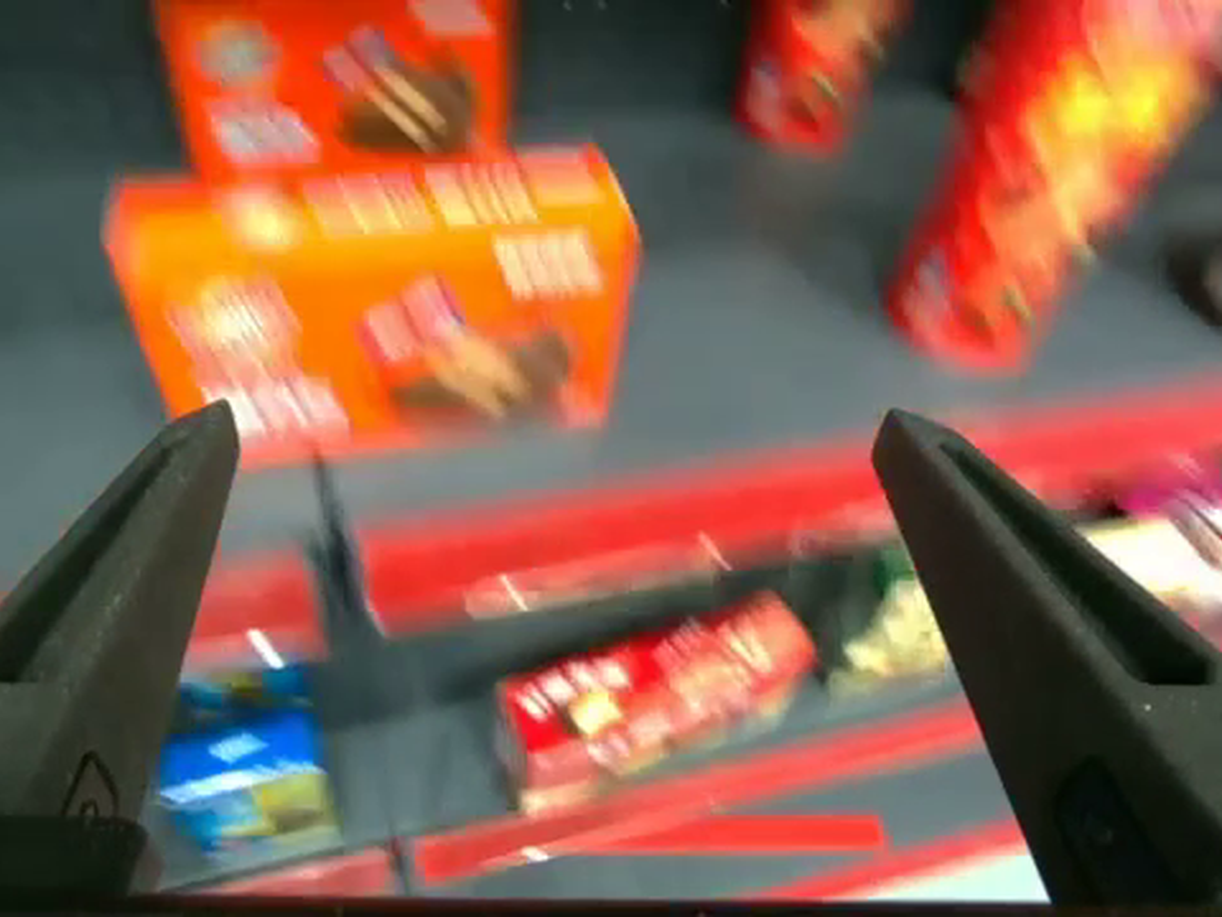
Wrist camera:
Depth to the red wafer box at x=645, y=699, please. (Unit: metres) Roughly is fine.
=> 0.62 metres or so.
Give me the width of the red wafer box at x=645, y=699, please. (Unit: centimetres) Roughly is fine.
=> 10 centimetres
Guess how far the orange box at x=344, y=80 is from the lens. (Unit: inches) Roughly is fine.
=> Depth: 18 inches.
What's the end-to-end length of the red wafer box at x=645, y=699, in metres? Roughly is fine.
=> around 0.26 metres
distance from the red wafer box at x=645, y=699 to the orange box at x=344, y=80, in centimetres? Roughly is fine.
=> The distance is about 47 centimetres.
